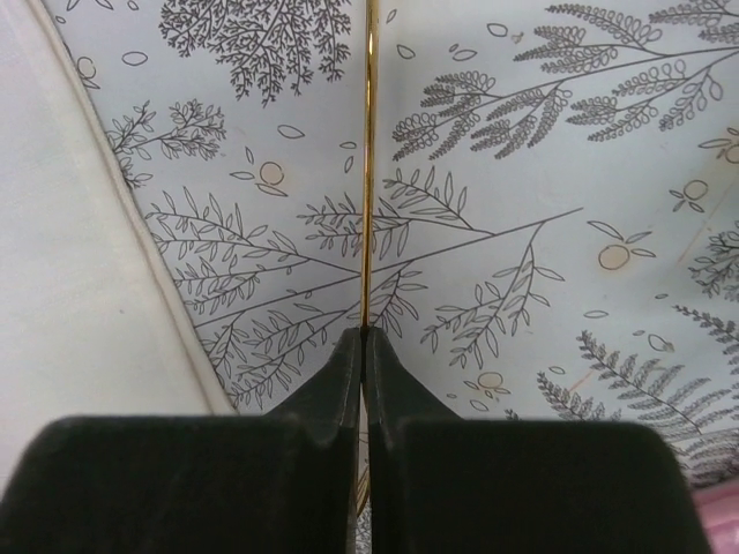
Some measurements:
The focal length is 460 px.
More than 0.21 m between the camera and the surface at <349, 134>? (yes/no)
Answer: no
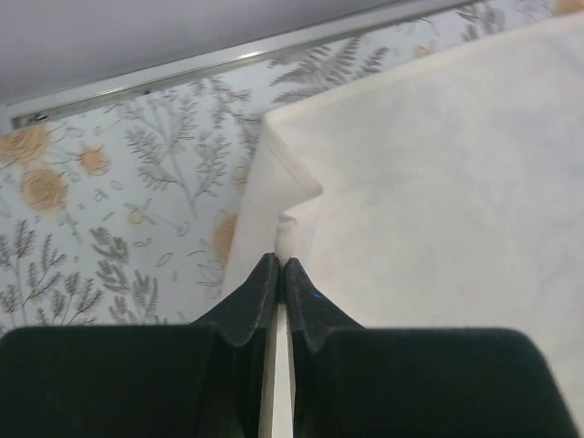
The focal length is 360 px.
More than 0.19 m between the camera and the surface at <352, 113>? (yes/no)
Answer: yes
